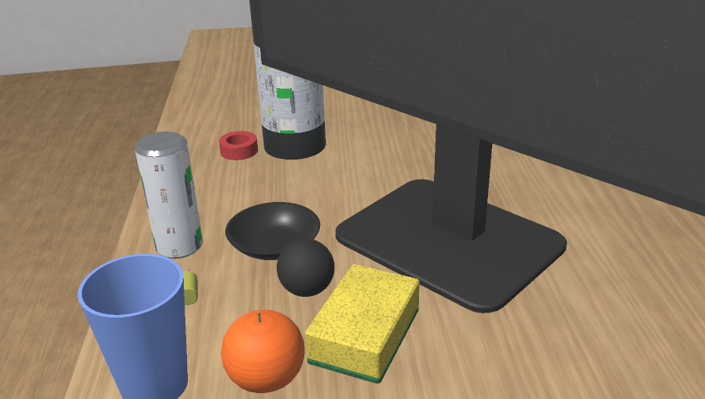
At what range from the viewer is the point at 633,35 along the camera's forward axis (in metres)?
0.571

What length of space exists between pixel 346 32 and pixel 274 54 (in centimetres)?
13.3

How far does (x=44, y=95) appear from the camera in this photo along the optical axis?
3.320 metres

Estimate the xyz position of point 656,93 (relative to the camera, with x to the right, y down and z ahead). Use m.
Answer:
(0.242, -0.085, 0.577)

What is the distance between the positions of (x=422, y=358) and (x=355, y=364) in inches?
2.65

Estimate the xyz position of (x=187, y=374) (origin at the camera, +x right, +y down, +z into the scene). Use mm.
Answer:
(-145, 154, 637)

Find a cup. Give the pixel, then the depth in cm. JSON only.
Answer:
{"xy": [142, 336], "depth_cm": 56.1}

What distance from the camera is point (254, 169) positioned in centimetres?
97.1

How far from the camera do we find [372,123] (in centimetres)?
108.4

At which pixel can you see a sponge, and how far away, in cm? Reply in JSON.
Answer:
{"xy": [362, 323], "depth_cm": 64.3}

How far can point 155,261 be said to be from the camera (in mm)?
613

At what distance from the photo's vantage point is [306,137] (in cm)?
97.9

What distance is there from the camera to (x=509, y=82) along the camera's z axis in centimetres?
66.9

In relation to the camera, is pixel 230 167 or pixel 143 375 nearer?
pixel 143 375

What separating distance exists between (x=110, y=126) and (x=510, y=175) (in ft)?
7.925

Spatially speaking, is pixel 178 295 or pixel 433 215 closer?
pixel 178 295

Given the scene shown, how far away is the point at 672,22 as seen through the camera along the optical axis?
0.547 meters

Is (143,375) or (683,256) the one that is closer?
(143,375)

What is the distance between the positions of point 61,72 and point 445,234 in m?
3.217
